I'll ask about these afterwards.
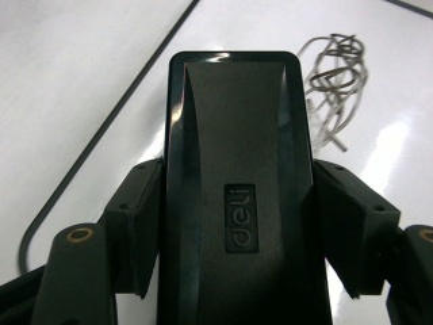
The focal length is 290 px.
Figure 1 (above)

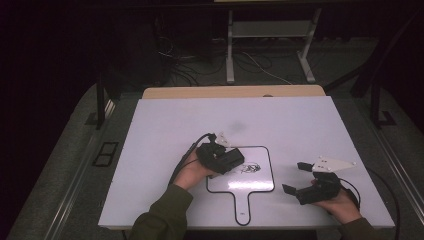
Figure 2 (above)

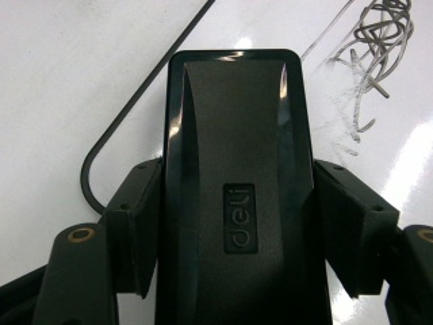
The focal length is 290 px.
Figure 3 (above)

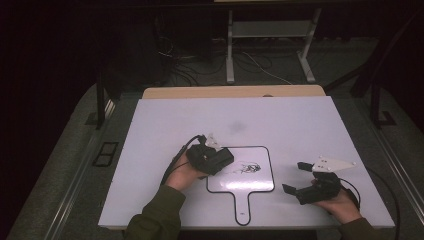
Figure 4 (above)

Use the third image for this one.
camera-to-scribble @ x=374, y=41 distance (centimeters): 14.5
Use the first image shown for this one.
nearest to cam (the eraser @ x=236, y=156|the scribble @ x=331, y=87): eraser
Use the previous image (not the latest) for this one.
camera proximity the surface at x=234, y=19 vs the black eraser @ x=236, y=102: black eraser @ x=236, y=102
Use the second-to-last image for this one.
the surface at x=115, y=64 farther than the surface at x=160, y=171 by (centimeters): 6.3
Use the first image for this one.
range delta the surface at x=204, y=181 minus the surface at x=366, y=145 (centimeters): -5.0
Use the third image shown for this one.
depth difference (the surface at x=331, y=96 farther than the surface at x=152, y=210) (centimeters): 6.1
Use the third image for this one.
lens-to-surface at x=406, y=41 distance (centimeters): 14.5
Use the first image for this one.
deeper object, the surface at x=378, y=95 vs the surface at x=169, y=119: surface at x=378, y=95
